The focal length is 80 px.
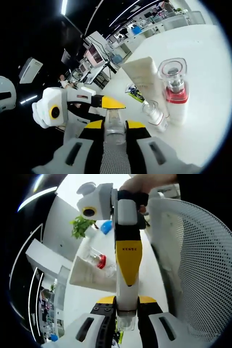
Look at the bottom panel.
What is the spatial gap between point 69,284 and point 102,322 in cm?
100.9

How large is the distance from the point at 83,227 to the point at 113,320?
3.000 ft

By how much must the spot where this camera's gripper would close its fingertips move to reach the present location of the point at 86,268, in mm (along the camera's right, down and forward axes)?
(-71, -40, 15)

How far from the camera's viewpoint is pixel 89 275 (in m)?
0.138

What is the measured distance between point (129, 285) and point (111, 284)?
0.095 metres

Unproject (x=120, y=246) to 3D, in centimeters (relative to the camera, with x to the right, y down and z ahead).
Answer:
(-0.3, -1.6, 7.4)

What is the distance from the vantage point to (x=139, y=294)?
0.214 metres

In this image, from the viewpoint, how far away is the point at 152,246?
267mm

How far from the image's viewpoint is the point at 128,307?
8.9 cm

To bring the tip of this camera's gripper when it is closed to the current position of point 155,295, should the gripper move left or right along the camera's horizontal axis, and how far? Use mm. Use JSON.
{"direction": "right", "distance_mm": 90}

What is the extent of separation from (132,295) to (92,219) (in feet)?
0.512

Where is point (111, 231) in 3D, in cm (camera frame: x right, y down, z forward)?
(-9.0, -23.6, 54.4)

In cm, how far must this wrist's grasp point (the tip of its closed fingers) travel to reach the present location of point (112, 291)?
6.1

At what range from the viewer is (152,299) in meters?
0.088

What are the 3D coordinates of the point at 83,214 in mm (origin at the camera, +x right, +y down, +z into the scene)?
(-74, -89, 109)

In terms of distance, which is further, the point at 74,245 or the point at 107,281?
the point at 74,245

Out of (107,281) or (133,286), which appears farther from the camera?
(107,281)

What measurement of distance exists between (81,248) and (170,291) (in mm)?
1190

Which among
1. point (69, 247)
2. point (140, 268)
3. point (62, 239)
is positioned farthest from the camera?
point (69, 247)

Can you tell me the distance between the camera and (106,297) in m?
0.101

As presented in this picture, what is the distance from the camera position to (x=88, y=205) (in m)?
0.089

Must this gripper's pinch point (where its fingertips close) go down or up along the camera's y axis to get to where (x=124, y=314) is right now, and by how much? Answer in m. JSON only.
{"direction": "down", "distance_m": 0.019}

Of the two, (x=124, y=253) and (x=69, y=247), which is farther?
(x=69, y=247)

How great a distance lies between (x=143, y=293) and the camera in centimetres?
21.0

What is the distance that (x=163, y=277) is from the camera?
0.196 m

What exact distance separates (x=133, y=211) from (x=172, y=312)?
220mm

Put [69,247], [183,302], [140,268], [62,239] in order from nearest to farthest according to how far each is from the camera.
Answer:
[183,302]
[140,268]
[62,239]
[69,247]
